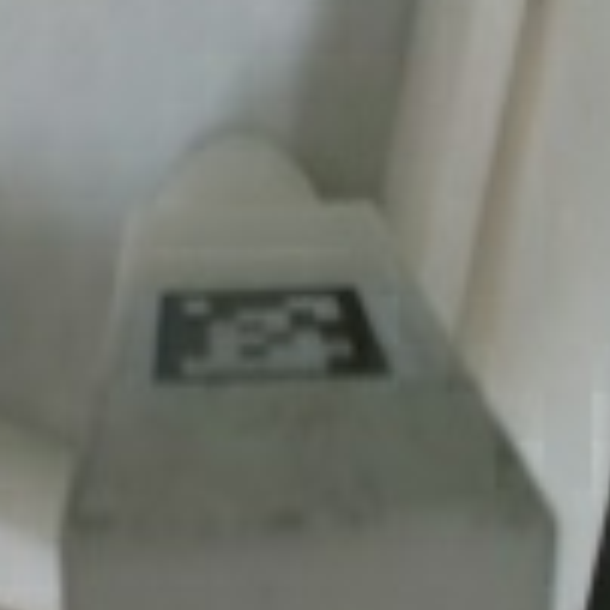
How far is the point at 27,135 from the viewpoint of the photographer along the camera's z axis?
0.141 metres

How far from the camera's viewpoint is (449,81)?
130mm

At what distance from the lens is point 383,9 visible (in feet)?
0.487

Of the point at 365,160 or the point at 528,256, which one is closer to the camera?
the point at 528,256

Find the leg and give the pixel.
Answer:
[292, 576]

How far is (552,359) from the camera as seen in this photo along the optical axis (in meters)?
0.133

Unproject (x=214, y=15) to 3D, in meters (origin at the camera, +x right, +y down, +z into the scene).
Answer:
(-0.014, -0.025, 0.144)

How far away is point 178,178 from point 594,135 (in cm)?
5.9

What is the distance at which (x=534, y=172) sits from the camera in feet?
0.423

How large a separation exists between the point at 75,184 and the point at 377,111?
4.7 cm

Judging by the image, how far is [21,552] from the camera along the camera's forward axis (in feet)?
0.406

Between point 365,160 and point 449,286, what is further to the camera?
point 365,160

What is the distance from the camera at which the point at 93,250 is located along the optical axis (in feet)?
0.477

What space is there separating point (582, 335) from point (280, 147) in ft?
0.153

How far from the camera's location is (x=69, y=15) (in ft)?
0.461

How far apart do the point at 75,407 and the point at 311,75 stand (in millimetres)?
47

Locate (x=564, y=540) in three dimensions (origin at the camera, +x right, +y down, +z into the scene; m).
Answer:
(0.036, 0.018, 0.136)
